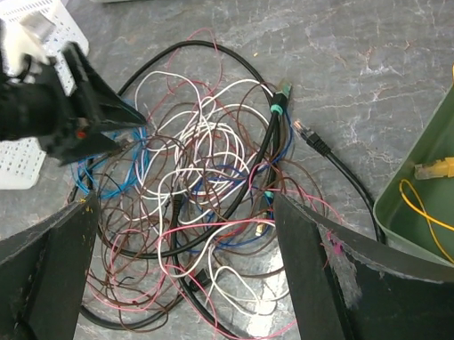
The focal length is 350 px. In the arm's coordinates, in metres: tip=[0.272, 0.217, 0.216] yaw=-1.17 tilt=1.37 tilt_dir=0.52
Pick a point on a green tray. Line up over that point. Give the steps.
Green tray: pixel (446, 202)
Spot straight below the gripper: (309, 266)
Error right in the image ≈ 0.111 m
Error up in the image ≈ 0.037 m
Image right, in the arm's axes = (cos(yaw), sin(yaw)) = (cos(-1.17), sin(-1.17)) = (0.390, -0.921)
Image up, in the arm's axes = (-sin(yaw), cos(yaw)) = (0.921, 0.390)
Move = error right * image right + error up * image up = 0.111 * (0.390, -0.921) + 0.037 * (0.921, 0.390) = (0.077, -0.088) m
Target = tip + move = (0.272, 0.217) + (0.077, -0.088) = (0.349, 0.129) m
Distance to move = sqrt(0.077^2 + (-0.088)^2) = 0.117 m
Lined up to begin with (within 0.02 m)? 0.117 >= 0.02, so no
